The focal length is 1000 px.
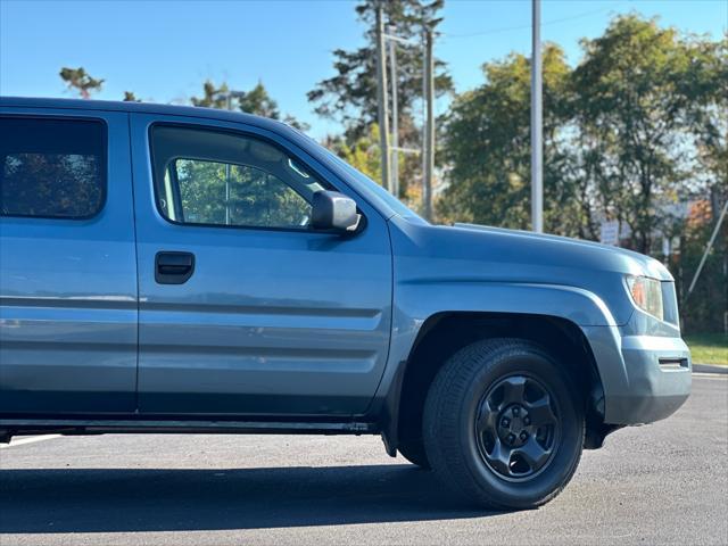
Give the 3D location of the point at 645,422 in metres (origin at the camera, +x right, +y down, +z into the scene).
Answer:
(1.45, 0.77, 5.11)

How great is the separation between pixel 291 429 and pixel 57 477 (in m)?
2.07

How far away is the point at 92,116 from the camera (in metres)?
5.01

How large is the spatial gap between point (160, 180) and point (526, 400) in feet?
7.07

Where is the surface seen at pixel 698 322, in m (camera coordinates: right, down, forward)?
(8.27, 1.22, 24.58)

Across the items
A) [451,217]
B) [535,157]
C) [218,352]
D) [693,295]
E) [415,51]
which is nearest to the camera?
[218,352]

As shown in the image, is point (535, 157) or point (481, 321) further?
point (535, 157)

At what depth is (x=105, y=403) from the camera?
4820mm

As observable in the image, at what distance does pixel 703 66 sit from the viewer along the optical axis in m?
25.1

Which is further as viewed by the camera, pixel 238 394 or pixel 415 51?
pixel 415 51

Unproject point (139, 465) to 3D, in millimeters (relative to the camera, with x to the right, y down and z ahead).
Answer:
(-1487, 1276, 6594)

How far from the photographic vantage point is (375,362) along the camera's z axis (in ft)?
16.0

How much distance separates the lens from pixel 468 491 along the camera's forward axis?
4.97 meters

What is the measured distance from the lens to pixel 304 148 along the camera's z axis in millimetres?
5074

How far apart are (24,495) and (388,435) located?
217 cm

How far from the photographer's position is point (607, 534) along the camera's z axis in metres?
4.65

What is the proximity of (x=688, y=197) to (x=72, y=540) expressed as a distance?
23.5 meters

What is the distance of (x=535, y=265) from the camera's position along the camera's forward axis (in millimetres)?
5000

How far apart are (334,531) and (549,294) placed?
1.57m

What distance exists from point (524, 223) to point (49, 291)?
23.6 meters

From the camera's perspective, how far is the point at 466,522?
16.0ft

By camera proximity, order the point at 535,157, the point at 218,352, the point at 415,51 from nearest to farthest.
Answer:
1. the point at 218,352
2. the point at 535,157
3. the point at 415,51

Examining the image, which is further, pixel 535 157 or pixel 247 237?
pixel 535 157
